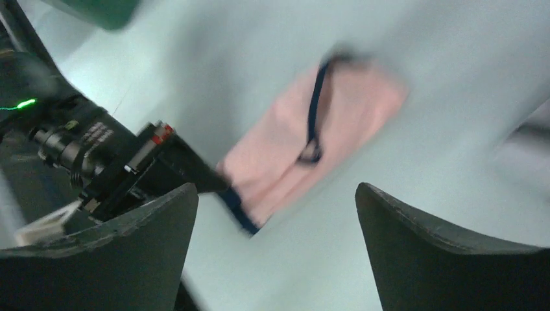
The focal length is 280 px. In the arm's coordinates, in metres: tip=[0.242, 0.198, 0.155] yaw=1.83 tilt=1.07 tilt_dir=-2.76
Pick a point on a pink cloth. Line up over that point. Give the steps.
Pink cloth: pixel (361, 96)
Spot straight below the gripper: (307, 196)
Error right in the picture ≈ 0.058 m
Error up in the picture ≈ 0.103 m
Picture right, in the arm's axes = (cos(yaw), sin(yaw)) = (cos(1.83), sin(1.83)) = (-0.256, 0.967)
Picture up, in the arm's axes = (-sin(yaw), cos(yaw)) = (-0.967, -0.256)
Move = error right × picture right + error up × picture up = 0.058 × (-0.256, 0.967) + 0.103 × (-0.967, -0.256) = (-0.114, 0.030) m
Target = tip + move = (0.242, 0.198) + (-0.114, 0.030) = (0.128, 0.228) m
Distance to move = √((-0.114)² + 0.030²) = 0.118 m
Lined up to begin with (within 0.02 m)? 0.118 ≥ 0.02, so no
